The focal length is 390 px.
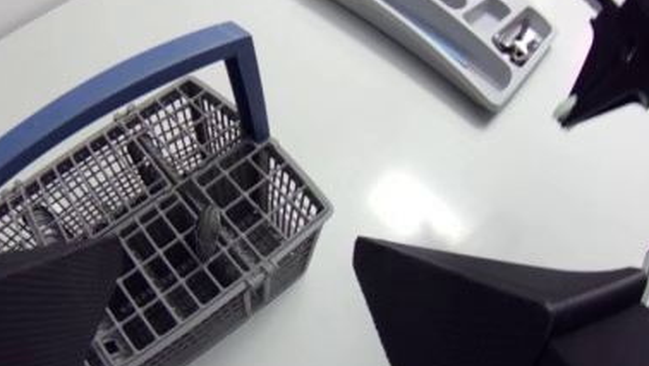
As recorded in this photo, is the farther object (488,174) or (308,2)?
(308,2)

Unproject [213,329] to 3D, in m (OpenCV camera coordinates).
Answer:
(-0.070, 0.099, 0.240)

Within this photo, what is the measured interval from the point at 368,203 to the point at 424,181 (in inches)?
2.68

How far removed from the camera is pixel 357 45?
48.1 cm

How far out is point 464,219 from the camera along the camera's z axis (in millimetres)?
374

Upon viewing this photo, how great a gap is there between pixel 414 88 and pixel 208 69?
0.25 meters

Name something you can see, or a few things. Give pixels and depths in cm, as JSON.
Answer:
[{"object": "basket", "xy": [218, 246], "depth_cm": 20.6}]

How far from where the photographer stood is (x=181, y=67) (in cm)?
14.9

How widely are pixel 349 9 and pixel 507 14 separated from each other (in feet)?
0.85

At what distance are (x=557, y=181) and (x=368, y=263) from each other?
41.4cm

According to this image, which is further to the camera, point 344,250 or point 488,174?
point 488,174

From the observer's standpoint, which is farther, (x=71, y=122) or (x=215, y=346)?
(x=215, y=346)

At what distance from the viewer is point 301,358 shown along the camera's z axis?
0.959ft

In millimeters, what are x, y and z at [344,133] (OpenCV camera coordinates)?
(21, -52, 408)

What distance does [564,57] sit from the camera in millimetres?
544

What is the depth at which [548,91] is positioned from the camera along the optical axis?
49.1cm

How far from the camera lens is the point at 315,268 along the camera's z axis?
1.089 ft

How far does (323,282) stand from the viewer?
0.33 metres
